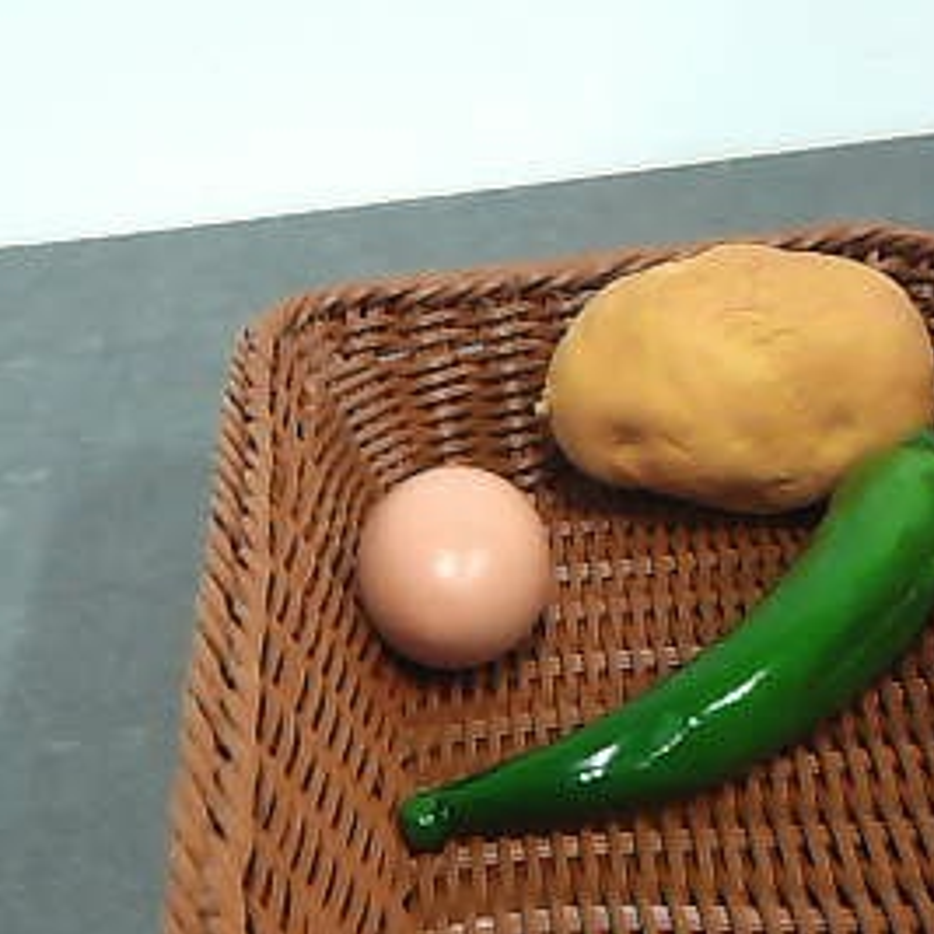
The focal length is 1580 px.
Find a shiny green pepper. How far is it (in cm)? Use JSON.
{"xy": [725, 687], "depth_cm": 31.0}
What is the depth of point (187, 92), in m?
0.67
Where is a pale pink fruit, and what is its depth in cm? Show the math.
Pixel: (453, 568)
Edges: (454, 467), (454, 669)
Size in the image = 669 - 467 = 202 px
Actual size ≈ 4.6 cm
Distance from the camera = focal length · actual size / size in the image = 1580 · 4.6 / 202 = 36.0 cm
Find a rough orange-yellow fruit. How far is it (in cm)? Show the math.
Pixel: (743, 376)
Edges: (739, 243), (739, 512)
Size in the image = 512 - 243 = 269 px
Actual size ≈ 6.5 cm
Distance from the camera = focal length · actual size / size in the image = 1580 · 6.5 / 269 = 38.2 cm
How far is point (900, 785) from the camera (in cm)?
31.3
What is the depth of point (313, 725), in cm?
29.2
